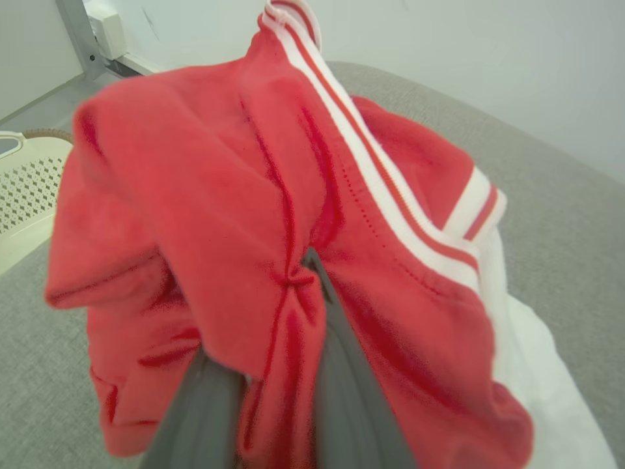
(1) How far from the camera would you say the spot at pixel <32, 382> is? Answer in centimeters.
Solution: Estimated at 10.2 cm.
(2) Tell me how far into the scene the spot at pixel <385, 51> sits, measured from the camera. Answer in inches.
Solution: Approximately 16.7 in.
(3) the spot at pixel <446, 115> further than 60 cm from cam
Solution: No.
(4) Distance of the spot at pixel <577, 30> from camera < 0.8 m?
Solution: Yes.
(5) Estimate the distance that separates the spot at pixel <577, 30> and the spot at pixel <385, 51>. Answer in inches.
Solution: 7.7 in or so.
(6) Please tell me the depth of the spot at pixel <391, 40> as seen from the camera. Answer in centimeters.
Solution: About 41.2 cm from the camera.
